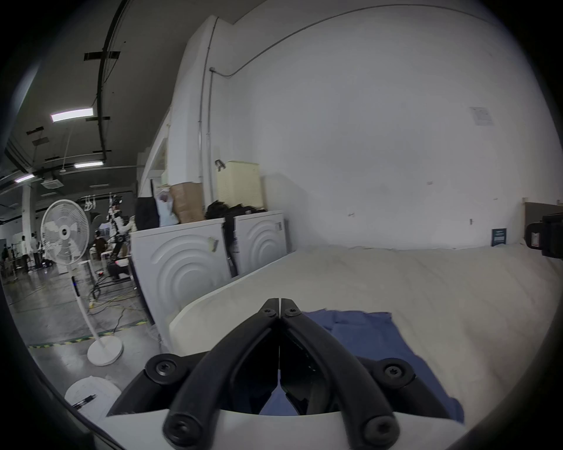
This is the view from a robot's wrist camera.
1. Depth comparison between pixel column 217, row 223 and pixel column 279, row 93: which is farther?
pixel column 279, row 93
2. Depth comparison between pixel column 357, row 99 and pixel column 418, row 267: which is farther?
pixel column 357, row 99
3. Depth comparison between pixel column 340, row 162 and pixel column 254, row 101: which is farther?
pixel column 254, row 101
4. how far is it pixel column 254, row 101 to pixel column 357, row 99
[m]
1.3
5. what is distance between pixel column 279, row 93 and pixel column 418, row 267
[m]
2.0
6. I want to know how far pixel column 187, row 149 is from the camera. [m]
1.6
